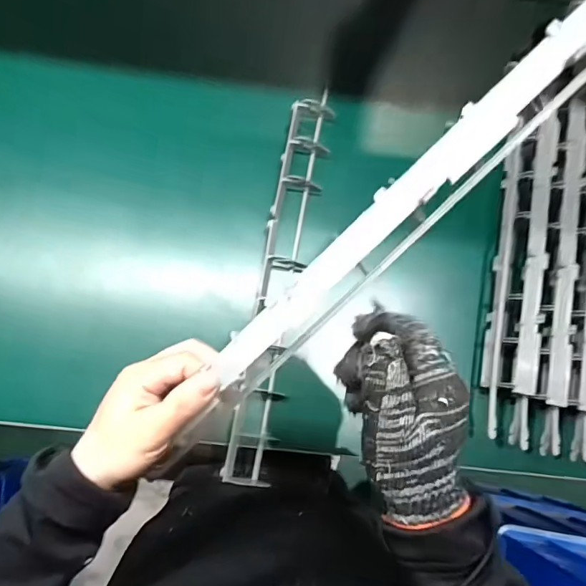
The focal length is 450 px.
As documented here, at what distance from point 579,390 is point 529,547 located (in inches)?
14.00

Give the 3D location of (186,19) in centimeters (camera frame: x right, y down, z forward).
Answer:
(-16.8, -42.7, 71.8)

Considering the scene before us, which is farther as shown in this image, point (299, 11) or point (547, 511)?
point (547, 511)

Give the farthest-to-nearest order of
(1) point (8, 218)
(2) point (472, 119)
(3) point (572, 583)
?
(3) point (572, 583) > (1) point (8, 218) > (2) point (472, 119)

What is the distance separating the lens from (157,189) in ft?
1.790

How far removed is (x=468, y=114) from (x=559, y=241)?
29.9cm

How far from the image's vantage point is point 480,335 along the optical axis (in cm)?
51.5

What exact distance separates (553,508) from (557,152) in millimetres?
874

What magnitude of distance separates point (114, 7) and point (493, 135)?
25.17 inches

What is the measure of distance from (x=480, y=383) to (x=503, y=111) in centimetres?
32.5

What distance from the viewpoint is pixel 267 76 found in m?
0.784

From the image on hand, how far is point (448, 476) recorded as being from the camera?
0.260 m

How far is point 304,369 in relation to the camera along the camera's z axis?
0.461m

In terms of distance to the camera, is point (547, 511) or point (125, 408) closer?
point (125, 408)

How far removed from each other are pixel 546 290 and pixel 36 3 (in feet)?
2.378

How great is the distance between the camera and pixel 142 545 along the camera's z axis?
46.6 centimetres

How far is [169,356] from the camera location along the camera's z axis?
306 millimetres

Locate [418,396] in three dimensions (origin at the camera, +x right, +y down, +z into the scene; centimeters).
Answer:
(7.1, 5.9, 25.5)

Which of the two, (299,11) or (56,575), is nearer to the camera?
(56,575)

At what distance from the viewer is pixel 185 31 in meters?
0.725

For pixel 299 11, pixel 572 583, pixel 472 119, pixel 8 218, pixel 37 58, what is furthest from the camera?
pixel 299 11

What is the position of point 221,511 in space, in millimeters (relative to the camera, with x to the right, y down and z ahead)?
(-79, 241, 480)

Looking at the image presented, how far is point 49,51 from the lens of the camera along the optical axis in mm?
634
